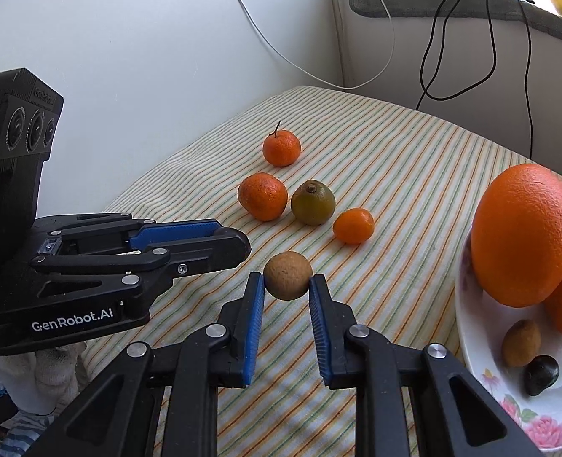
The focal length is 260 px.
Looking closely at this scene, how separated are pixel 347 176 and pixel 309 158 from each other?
0.049 meters

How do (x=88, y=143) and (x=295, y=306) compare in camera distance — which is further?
(x=88, y=143)

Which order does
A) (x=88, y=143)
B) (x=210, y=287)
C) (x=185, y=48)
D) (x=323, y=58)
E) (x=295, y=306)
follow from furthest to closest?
(x=323, y=58) > (x=185, y=48) > (x=88, y=143) > (x=210, y=287) > (x=295, y=306)

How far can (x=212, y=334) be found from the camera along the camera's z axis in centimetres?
7.7

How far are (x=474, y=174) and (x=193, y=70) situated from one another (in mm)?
358

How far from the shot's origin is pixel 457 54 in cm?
25.9

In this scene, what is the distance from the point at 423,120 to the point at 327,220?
7.64 inches

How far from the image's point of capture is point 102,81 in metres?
0.214

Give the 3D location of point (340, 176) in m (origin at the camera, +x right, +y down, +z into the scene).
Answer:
(0.054, -0.047, 0.229)

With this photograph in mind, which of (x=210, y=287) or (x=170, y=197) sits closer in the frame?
(x=210, y=287)

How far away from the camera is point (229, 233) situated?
14.2 centimetres

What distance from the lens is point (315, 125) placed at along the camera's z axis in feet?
0.978

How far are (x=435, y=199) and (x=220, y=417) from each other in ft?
0.717

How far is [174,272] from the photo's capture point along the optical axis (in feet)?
0.359

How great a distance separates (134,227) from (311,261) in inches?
4.58

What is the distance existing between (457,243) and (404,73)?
0.357m

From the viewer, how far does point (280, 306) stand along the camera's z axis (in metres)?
0.156

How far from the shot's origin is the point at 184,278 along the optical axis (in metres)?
0.184

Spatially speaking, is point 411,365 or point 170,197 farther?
point 170,197

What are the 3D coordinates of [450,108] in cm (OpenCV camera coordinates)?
(28.4, -19.7, 33.2)

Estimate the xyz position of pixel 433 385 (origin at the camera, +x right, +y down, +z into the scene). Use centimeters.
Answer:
(4.2, 4.4, 5.3)

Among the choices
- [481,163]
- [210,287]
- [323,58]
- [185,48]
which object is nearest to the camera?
[210,287]

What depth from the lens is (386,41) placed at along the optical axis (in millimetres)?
343
